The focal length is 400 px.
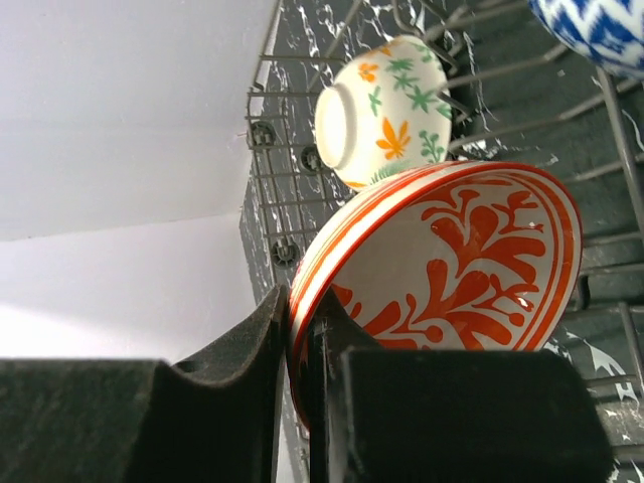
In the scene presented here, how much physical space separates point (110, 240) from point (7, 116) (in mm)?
446

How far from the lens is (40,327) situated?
2.996ft

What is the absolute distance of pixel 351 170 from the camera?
26.4 centimetres

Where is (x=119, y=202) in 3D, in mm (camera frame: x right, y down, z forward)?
(-480, -100, 928)

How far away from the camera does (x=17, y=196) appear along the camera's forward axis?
814mm

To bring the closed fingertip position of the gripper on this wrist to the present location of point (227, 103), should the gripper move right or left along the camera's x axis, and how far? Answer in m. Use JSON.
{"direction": "left", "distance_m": 0.158}

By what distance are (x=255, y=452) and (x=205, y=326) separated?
100.5 cm

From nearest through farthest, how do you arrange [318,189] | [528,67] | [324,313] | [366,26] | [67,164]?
[324,313], [528,67], [366,26], [318,189], [67,164]

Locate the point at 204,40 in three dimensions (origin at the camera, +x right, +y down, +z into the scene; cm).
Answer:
(-16.9, -29.2, 56.2)

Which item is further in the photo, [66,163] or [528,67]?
[66,163]

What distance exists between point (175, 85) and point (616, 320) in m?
0.653

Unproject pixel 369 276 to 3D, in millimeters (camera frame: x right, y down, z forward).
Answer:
(19, 13, 162)

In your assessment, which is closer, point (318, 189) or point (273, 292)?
point (273, 292)

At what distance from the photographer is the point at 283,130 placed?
23.24 inches

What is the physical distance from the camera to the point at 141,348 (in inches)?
37.73

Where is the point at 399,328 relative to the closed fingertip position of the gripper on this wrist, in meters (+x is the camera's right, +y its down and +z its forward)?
(0.041, 0.019, 0.021)

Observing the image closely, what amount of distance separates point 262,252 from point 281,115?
0.354m

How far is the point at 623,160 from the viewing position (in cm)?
15.6

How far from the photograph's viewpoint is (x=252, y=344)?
85 millimetres

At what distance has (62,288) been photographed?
950mm

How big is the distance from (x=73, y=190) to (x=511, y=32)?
0.898 m

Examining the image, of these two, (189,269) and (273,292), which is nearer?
(273,292)

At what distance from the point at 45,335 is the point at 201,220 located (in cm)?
45.5

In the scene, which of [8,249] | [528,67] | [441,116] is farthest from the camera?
[8,249]

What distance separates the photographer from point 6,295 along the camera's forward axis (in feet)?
2.998

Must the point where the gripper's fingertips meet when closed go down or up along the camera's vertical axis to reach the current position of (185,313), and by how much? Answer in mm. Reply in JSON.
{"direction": "down", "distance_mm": 158}

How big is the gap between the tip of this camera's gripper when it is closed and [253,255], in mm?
847
